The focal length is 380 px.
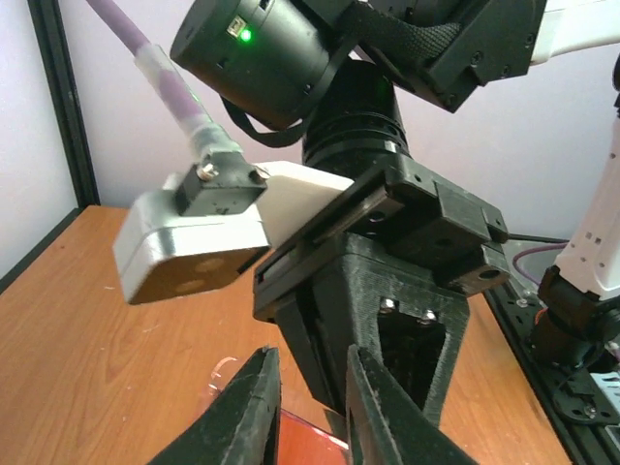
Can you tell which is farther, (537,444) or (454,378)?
(454,378)

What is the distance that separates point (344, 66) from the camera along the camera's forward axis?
0.200 m

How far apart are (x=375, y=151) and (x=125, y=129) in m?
0.642

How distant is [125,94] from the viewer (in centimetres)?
64.7

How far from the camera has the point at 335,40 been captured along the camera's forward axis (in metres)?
0.171

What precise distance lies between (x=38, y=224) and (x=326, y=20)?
64.2 centimetres

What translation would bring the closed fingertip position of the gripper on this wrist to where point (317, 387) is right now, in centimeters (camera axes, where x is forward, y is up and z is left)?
(3.9, -2.0, -0.2)

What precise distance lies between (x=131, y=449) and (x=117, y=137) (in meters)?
0.533

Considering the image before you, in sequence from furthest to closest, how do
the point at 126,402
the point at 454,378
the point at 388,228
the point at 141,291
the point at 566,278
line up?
the point at 454,378 → the point at 566,278 → the point at 126,402 → the point at 388,228 → the point at 141,291

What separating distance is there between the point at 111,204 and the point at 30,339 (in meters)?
0.374

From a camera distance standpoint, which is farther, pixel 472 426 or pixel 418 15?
pixel 472 426

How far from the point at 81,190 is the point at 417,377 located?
758 mm

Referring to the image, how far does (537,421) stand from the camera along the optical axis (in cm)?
43.3

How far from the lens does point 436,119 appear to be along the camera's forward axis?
0.664 m

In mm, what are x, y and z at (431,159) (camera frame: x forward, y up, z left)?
(704, 138, -232)

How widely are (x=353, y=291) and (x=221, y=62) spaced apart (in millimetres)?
107

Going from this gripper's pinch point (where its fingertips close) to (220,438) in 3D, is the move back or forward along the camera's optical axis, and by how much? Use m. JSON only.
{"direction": "back", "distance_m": 0.039}

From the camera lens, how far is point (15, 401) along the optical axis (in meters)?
0.386

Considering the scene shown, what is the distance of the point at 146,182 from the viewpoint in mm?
738

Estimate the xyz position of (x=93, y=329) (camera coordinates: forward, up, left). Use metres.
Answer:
(0.471, -0.120, 0.267)

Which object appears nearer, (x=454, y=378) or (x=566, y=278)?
(x=566, y=278)

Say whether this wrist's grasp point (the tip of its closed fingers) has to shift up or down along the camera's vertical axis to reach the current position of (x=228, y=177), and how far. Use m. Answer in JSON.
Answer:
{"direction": "up", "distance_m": 0.051}

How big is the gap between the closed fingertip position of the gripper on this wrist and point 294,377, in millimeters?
377

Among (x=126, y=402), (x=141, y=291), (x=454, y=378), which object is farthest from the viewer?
(x=454, y=378)

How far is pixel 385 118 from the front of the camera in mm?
184

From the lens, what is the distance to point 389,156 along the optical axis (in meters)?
0.125

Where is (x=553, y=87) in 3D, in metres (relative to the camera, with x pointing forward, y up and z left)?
(0.630, 0.245, -0.415)
